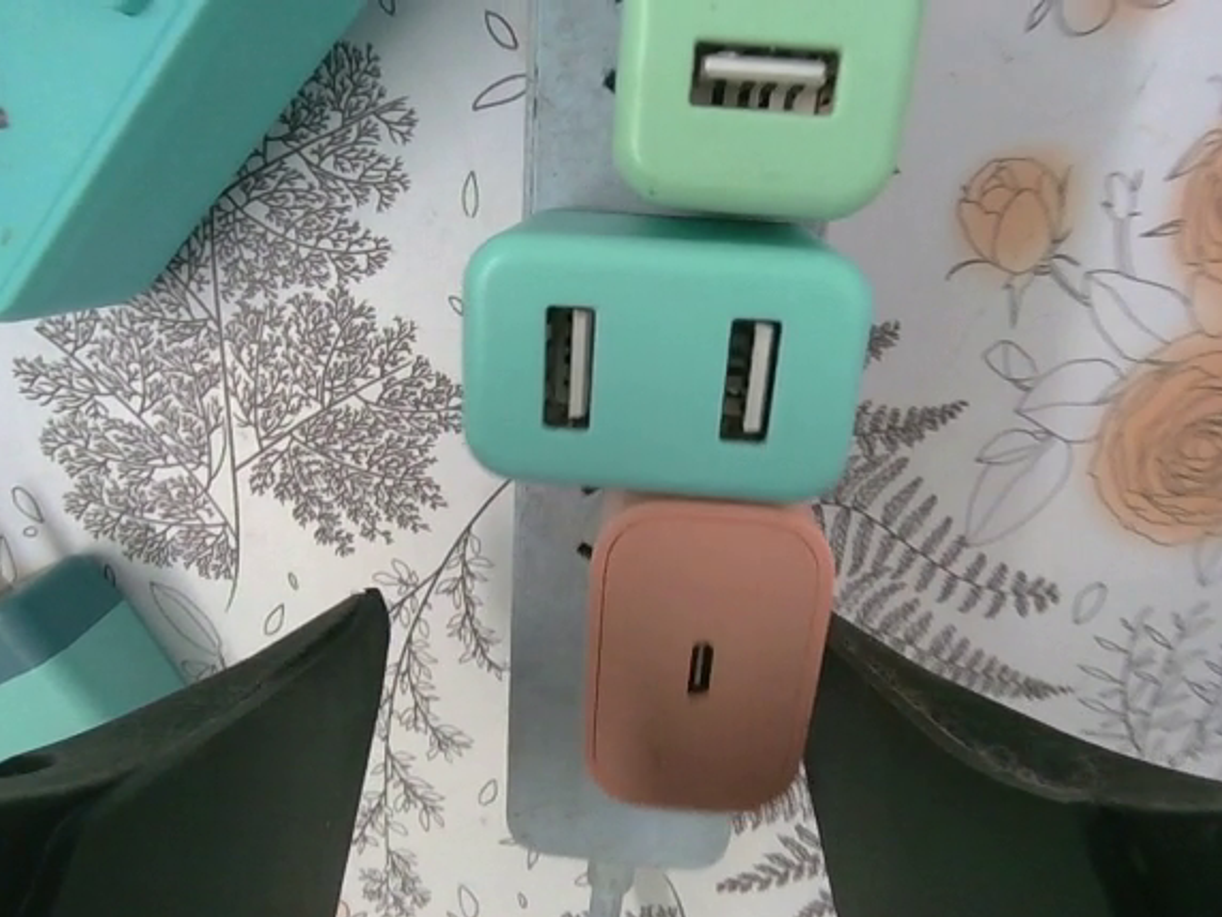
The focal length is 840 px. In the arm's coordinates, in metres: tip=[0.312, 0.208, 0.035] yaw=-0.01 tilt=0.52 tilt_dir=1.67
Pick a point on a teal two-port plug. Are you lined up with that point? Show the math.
Teal two-port plug: pixel (665, 366)
Going straight down, the gripper lands at: (584, 617)
Offset right in the image ≈ 0.012 m
Offset up in the image ≈ 0.054 m
Image right, in the arm's axes = (cos(yaw), sin(yaw)) = (cos(-0.01), sin(-0.01)) = (1.000, -0.010)
Image up, in the arm's axes = (-sin(yaw), cos(yaw)) = (0.010, 1.000)
Move = offset right × image right + offset up × image up = 0.012 × (1.000, -0.010) + 0.054 × (0.010, 1.000) = (0.013, 0.054) m
Goal = tip + move = (0.312, 0.208) + (0.013, 0.054) = (0.325, 0.262) m
Length of the move = √(0.013² + 0.054²) = 0.056 m
Lined up (within 0.02 m)? 0.056 ≥ 0.02, so no
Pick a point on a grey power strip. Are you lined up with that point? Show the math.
Grey power strip: pixel (547, 751)
Going straight down, the gripper lands at: (584, 617)
Offset right in the image ≈ -0.007 m
Offset up in the image ≈ -0.026 m
Image right, in the arm's axes = (cos(yaw), sin(yaw)) = (cos(-0.01), sin(-0.01)) = (1.000, -0.010)
Image up, in the arm's axes = (-sin(yaw), cos(yaw)) = (0.010, 1.000)
Move = offset right × image right + offset up × image up = -0.007 × (1.000, -0.010) + (-0.026) × (0.010, 1.000) = (-0.007, -0.026) m
Goal = tip + move = (0.312, 0.208) + (-0.007, -0.026) = (0.305, 0.182) m
Length of the move = √((-0.007)² + (-0.026)²) = 0.027 m
Lined up (within 0.02 m)? 0.027 ≥ 0.02, so no
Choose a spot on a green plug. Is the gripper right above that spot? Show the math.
Green plug: pixel (761, 97)
Going straight down, the gripper lands at: (584, 617)
Offset right in the image ≈ 0.020 m
Offset up in the image ≈ 0.079 m
Image right, in the arm's axes = (cos(yaw), sin(yaw)) = (cos(-0.01), sin(-0.01)) = (1.000, -0.010)
Image up, in the arm's axes = (-sin(yaw), cos(yaw)) = (0.010, 1.000)
Move = offset right × image right + offset up × image up = 0.020 × (1.000, -0.010) + 0.079 × (0.010, 1.000) = (0.021, 0.079) m
Goal = tip + move = (0.312, 0.208) + (0.021, 0.079) = (0.333, 0.287) m
Length of the move = √(0.021² + 0.079²) = 0.082 m
Lined up (within 0.02 m)? 0.082 ≥ 0.02, so no
